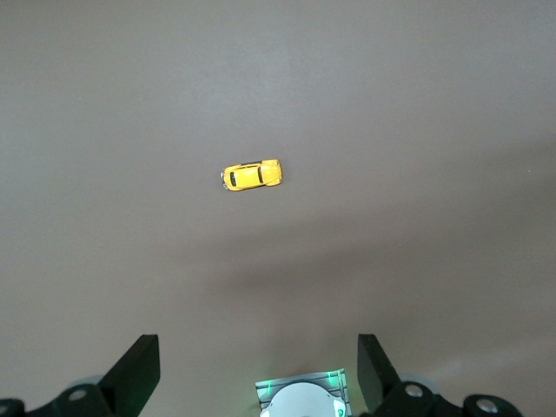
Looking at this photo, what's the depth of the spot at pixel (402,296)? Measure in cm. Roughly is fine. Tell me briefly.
69 centimetres or so.
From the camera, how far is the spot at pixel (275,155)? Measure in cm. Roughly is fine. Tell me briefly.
The spot at pixel (275,155) sits about 62 centimetres away.
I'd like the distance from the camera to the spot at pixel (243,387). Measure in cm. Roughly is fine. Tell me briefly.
That's 73 centimetres.
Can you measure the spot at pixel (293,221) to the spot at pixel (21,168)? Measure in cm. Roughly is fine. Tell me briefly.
Best guess: 52 centimetres.
